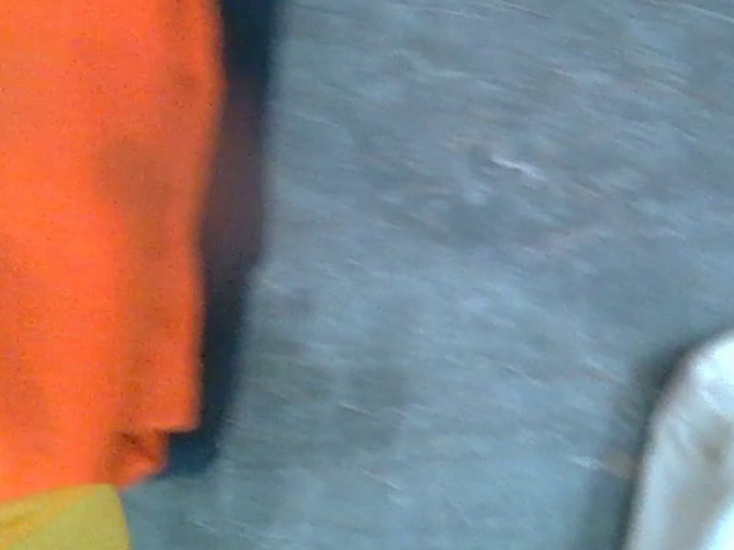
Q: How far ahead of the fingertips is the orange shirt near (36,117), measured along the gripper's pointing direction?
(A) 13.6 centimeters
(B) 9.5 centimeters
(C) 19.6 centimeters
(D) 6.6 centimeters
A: B
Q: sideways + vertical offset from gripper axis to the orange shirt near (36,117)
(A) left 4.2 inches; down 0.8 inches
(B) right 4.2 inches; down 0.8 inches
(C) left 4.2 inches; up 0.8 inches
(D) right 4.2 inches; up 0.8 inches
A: C
